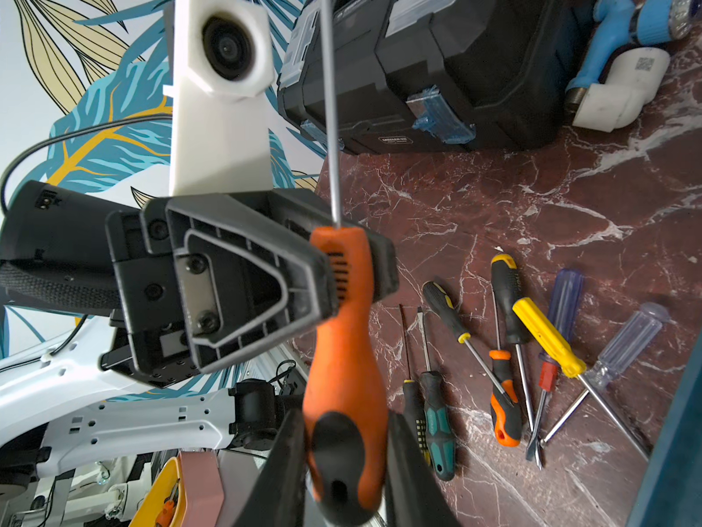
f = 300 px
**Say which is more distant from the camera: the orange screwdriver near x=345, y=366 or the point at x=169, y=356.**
The point at x=169, y=356 is the more distant one.

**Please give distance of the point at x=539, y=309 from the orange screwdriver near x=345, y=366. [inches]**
roughly 11.3in

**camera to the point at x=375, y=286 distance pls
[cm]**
The point at x=375, y=286 sits about 9.2cm away.

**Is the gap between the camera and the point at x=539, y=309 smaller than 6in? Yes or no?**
no

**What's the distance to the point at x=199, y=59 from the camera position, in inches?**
The camera is 4.5in from the point at x=199, y=59.

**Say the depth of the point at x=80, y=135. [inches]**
It's roughly 19.0in from the lens.

